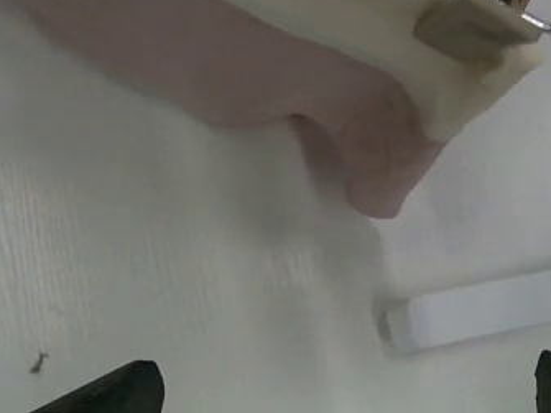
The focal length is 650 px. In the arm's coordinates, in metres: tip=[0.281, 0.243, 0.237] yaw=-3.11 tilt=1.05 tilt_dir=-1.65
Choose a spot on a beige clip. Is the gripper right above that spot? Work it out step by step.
Beige clip: pixel (477, 22)
Going straight down, the gripper lands at: (286, 386)
Error right in the picture ≈ 0.037 m
Error up in the picture ≈ 0.093 m
Picture right, in the arm's axes = (cos(yaw), sin(yaw)) = (cos(-3.11), sin(-3.11)) = (-1.000, -0.032)
Picture up, in the arm's axes = (-sin(yaw), cos(yaw)) = (0.032, -1.000)
Move = error right × picture right + error up × picture up = 0.037 × (-1.000, -0.032) + 0.093 × (0.032, -1.000) = (-0.034, -0.094) m
Target = tip + move = (0.281, 0.243) + (-0.034, -0.094) = (0.247, 0.149) m
Distance to move = √((-0.034)² + (-0.094)²) = 0.100 m
Lined up (within 0.02 m)? 0.100 ≥ 0.02, so no
